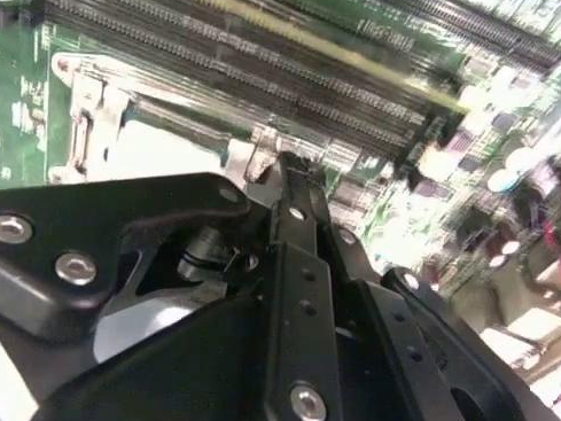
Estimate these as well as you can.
Q1. Distance between the point at (390, 76) and the point at (106, 106) please
Answer in cm. Answer in JSON.
A1. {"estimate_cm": 10.1}

Q2. Nearer to camera: the point at (468, 209), or the point at (283, 247)? Answer in JSON.
A2. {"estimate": "point at (283, 247)"}

Q3. What's the depth to the point at (106, 106) in cm? Answer in JSON.
A3. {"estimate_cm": 16.4}

Q4. How much distance separates the camera from the point at (390, 76) in cm? Answer in JSON.
A4. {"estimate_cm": 14.8}

